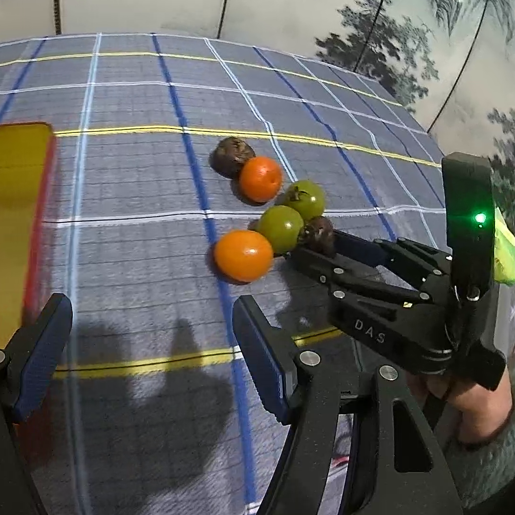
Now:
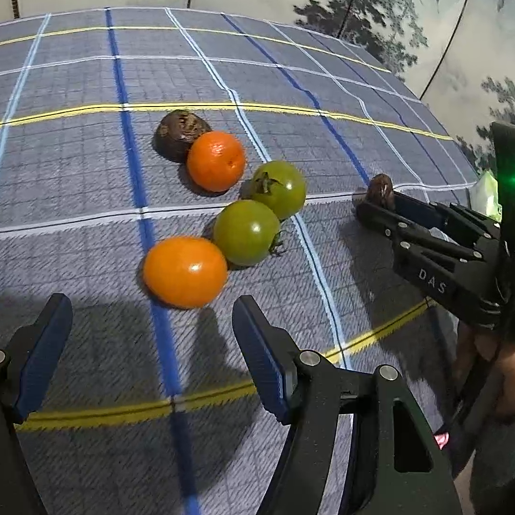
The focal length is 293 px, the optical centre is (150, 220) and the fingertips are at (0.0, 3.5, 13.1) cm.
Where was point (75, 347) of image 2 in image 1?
[161, 309]
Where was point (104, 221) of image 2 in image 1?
[178, 217]
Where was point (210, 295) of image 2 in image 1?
[261, 273]
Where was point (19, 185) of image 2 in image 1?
[104, 185]
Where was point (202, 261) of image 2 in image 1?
[256, 246]
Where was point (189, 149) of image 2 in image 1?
[241, 169]
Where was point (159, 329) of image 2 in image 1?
[223, 297]
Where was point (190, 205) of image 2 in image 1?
[241, 210]
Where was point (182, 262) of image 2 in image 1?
[240, 247]
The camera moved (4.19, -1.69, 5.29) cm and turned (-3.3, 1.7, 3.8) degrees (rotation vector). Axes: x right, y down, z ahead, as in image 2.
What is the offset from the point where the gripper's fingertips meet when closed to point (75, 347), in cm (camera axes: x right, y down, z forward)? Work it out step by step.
Same point in image 1: (161, 309)
Lens distortion: too large to triangulate
Depth: about 13.0 cm
Right of the camera: about -3.7 cm
Down from the camera: about 6.2 cm
From the fingertips = (right, down, depth) - fingertips = (-3.7, 6.2, 13.0) - (0.0, 3.5, 13.1) = (-3.7, 2.7, -0.1) cm
Between the fingers? no
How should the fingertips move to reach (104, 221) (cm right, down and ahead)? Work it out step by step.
Same point in image 1: (178, 217)
Lens distortion: small
Corrected for the turn = (178, 217) rotated by (3.3, -1.7, -3.8) degrees = (168, 199)
Shift in x = 168 - 104 = 64 px
Pixels from centre = 168 - 150 = 18 px
Depth = (focal length * move right - pixels from centre * move ahead) / shift = (293 * 4.19 - 18 * 5.29) / 64 = (1227.67 - 95.22) / 64 = 1132.45 / 64 = 17.7 cm
Right of the camera = (x - centre x) * depth / focal length = (104 - 150) * 17.7 / 293 = -2.8 cm
Down from the camera = (y - centre y) * depth / focal length = (221 - 220) * 17.7 / 293 = 0.1 cm
From the fingertips = (right, down, depth) - fingertips = (-2.8, 0.1, 17.7) - (0.0, 3.5, 13.1) = (-2.8, -3.4, 4.6) cm
Between the fingers? no
